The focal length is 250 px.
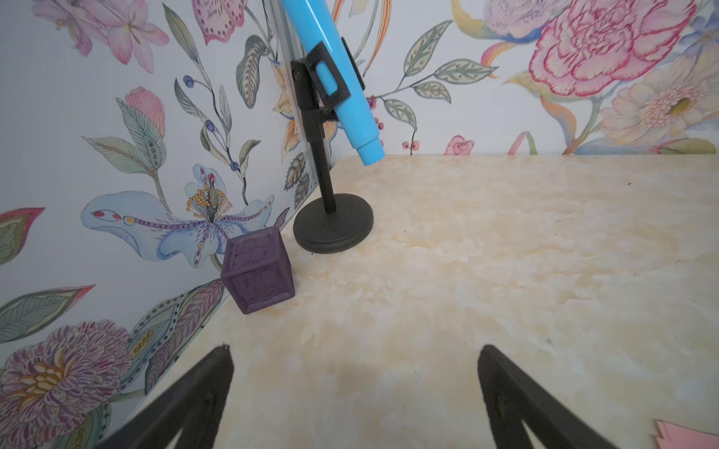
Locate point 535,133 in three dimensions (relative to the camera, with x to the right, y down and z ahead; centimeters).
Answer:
(29.5, -13.2, 41.3)

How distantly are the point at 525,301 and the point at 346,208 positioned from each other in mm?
225

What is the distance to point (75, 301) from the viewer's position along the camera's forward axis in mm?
218

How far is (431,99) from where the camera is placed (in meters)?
0.434

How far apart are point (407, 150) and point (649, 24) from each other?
13.26 inches

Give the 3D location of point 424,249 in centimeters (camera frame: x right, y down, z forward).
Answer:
(7.9, 3.3, 29.4)

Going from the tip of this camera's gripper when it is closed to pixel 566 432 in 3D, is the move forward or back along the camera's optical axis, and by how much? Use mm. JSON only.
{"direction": "back", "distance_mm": 37}

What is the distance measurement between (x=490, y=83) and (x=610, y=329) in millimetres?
344

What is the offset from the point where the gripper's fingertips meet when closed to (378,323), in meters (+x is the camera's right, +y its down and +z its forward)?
(0.020, 0.039, 0.137)

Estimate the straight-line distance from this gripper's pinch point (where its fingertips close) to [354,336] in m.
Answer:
0.138

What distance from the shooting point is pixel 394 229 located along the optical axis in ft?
1.086

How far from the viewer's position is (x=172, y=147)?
11.16 inches

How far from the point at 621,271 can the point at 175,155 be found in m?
0.469

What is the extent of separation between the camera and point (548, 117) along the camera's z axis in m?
0.396

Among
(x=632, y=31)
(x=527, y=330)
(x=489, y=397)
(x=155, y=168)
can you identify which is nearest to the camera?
(x=489, y=397)

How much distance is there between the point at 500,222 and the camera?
309mm

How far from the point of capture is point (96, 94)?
0.222 m

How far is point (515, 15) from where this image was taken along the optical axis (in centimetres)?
34.4

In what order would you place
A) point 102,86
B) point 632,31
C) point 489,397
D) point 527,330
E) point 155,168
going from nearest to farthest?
point 489,397, point 527,330, point 102,86, point 155,168, point 632,31

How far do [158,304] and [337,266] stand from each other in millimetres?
202

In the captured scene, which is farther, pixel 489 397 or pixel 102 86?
pixel 102 86

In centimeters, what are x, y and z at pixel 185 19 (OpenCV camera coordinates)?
(-19.3, -21.2, 28.4)

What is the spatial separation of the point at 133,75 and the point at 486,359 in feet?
1.168

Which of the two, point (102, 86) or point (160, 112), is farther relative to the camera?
point (160, 112)

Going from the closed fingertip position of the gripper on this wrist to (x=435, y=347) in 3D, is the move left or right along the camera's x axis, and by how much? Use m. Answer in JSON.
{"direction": "right", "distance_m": 0.065}

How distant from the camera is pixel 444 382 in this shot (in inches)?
7.32

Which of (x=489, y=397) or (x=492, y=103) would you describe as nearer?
(x=489, y=397)
